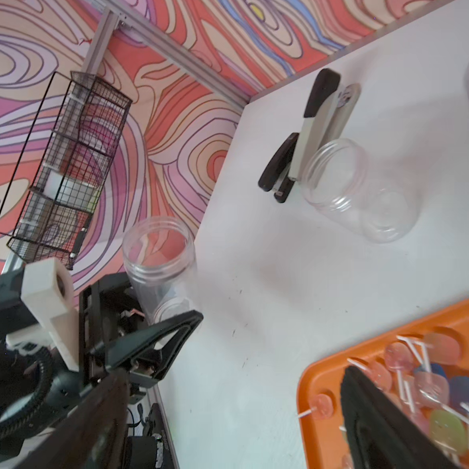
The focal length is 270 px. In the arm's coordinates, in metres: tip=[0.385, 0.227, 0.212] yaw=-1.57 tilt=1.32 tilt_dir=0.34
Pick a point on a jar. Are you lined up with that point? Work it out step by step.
Jar: pixel (352, 197)
Spot straight below the gripper: (453, 426)
Offset right in the picture ≈ 0.013 m (measured parallel to the ground, though from here the point appears left of the landing spot)
Offset up in the picture ≈ 0.155 m
Picture right, in the arm's axes = (cos(yaw), sin(yaw)) = (cos(-1.57), sin(-1.57)) = (0.001, -1.000)
Picture up, in the arm's axes = (-sin(yaw), cos(yaw)) = (1.000, 0.001)
Move = offset right × picture right + offset up × picture up = 0.013 × (0.001, -1.000) + 0.155 × (1.000, 0.001) = (0.155, -0.013) m
Target = tip + move = (0.385, 0.227) + (0.155, -0.013) = (0.540, 0.214) m
Distance to move = √(0.155² + (-0.013)²) = 0.156 m
Lined up (within 0.02 m)? 0.156 ≥ 0.02, so no
